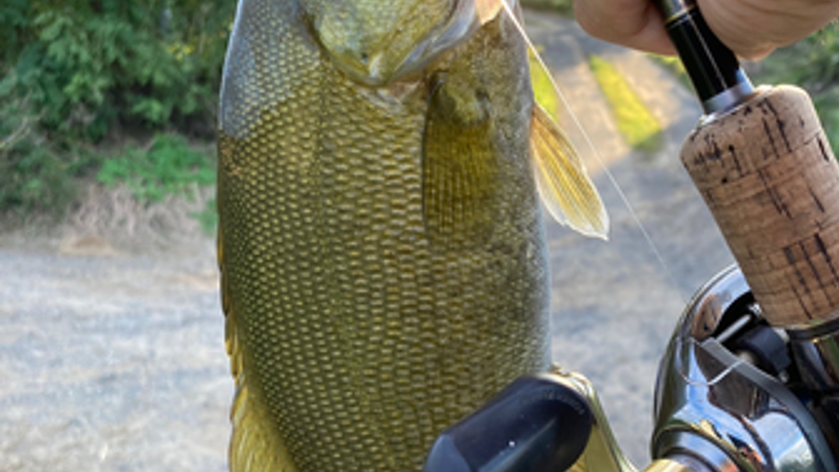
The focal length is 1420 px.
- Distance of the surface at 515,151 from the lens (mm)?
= 343
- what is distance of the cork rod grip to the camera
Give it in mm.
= 284
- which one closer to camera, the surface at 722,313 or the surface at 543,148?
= surface at 722,313
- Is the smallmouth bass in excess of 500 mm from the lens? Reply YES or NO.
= NO
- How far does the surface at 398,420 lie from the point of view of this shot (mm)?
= 351
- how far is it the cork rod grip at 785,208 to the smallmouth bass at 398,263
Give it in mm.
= 95
